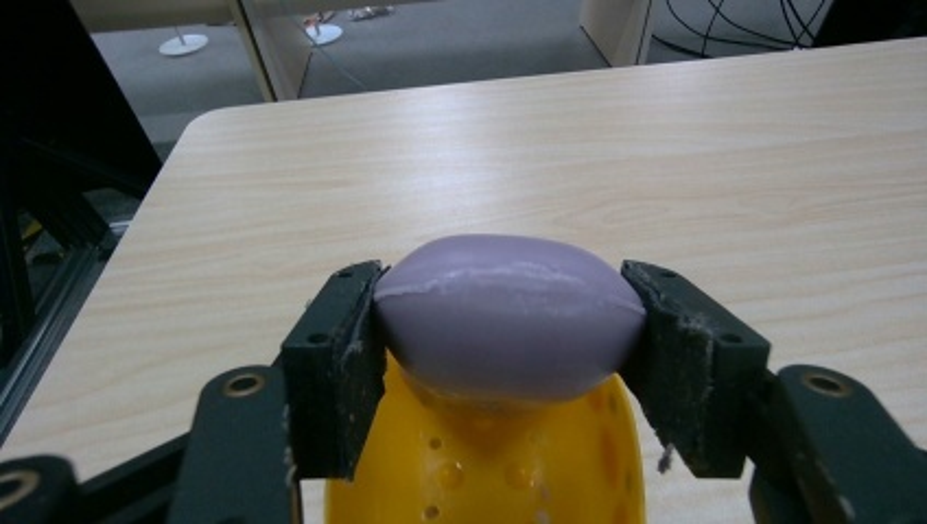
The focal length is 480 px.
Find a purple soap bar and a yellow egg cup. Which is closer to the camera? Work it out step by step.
Purple soap bar: pixel (510, 313), depth ≈ 7.8 cm
Yellow egg cup: pixel (464, 463), depth ≈ 14.0 cm
Compare the depths: 7.8 < 14.0
Answer: purple soap bar
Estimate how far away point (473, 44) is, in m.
1.851
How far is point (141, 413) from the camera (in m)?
0.188
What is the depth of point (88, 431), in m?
0.184
